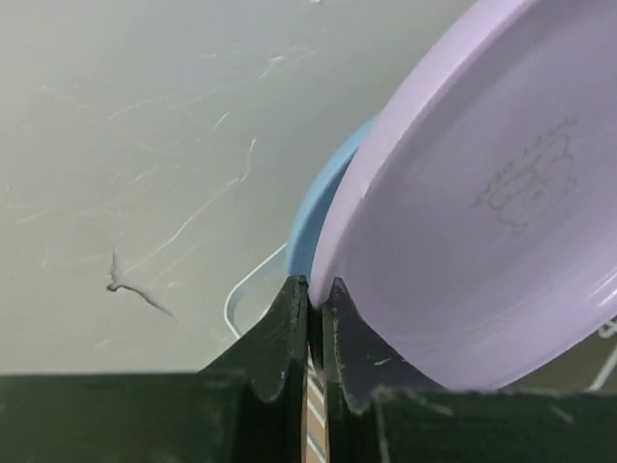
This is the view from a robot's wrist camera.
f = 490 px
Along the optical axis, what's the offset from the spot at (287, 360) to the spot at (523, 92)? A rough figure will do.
About 5 cm.
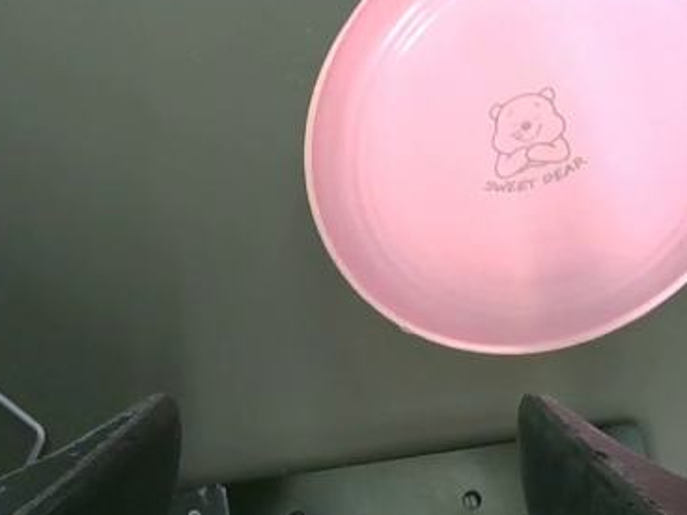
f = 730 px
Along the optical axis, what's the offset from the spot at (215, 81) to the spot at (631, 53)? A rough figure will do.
About -12 cm.
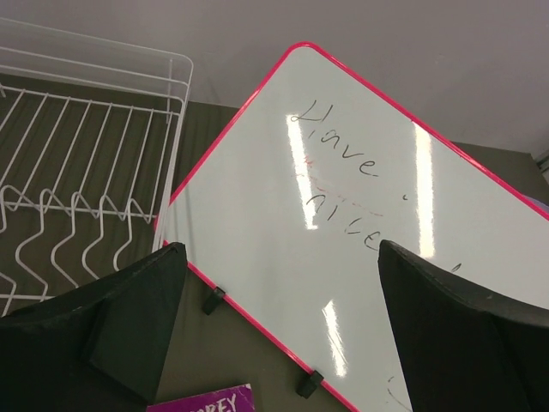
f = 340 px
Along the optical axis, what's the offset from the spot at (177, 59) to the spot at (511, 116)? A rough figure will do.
About 14 cm.
